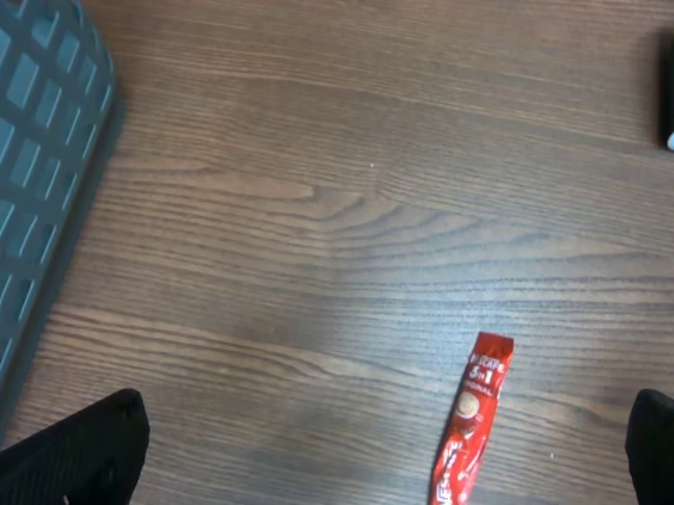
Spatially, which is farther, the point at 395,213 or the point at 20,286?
the point at 395,213

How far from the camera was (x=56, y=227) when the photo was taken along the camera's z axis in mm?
307

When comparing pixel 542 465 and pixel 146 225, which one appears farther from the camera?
pixel 146 225

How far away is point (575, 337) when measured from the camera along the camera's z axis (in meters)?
0.325

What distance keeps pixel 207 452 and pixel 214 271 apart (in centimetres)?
12.6

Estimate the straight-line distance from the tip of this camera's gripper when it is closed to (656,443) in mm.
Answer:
52

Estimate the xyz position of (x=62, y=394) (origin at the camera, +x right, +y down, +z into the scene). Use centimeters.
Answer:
(-18.8, 9.8, 33.1)

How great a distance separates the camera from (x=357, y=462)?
312 millimetres

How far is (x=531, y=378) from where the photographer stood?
0.319 m

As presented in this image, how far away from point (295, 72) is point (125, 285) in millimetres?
214

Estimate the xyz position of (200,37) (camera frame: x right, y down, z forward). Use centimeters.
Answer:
(-11.4, -18.1, 39.4)

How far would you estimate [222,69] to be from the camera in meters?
0.386

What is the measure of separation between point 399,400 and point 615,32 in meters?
0.370

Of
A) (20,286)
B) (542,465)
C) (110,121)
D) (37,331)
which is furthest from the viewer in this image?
(110,121)

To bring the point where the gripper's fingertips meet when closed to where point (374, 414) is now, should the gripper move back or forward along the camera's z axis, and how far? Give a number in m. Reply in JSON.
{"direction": "forward", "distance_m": 0.224}

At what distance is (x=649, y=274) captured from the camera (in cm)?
33.3

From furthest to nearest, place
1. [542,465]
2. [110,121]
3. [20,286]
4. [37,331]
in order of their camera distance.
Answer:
1. [110,121]
2. [37,331]
3. [542,465]
4. [20,286]

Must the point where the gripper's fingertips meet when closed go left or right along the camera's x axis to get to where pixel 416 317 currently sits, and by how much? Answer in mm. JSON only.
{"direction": "right", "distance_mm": 51}

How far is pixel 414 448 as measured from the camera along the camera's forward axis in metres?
0.313

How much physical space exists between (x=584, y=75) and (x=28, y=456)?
44.0 cm

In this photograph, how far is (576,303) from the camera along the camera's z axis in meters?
0.330

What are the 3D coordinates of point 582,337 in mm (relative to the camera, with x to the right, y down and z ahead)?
(184, 64, 324)

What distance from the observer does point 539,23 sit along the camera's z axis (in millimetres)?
388

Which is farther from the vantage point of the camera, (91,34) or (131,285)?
(131,285)

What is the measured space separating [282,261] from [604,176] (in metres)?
0.268

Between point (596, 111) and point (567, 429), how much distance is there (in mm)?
260

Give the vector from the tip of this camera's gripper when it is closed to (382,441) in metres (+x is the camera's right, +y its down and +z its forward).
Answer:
(0.024, 0.097, 0.220)
